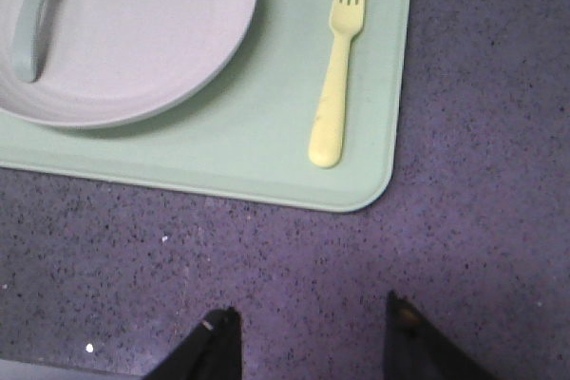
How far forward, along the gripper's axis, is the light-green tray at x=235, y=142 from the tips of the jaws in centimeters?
22.4cm
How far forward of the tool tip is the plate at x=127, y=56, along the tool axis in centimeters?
26.6cm
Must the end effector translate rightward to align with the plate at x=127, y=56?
No
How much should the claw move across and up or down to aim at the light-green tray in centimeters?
Left: 5.1cm, then up: 0.2cm
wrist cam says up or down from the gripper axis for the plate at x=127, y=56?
Up
